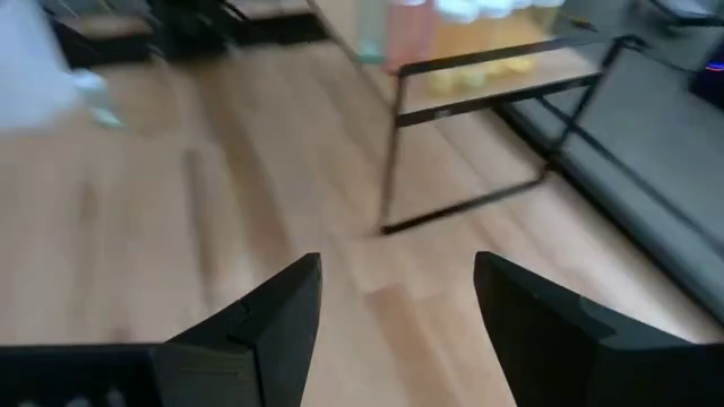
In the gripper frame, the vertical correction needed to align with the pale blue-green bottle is 8 centimetres up.
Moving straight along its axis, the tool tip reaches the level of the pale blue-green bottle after 22 centimetres.
